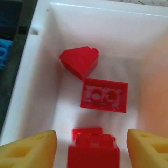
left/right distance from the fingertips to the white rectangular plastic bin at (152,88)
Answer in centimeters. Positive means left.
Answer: -6.1
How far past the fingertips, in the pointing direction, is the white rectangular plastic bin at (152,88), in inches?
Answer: 2.1
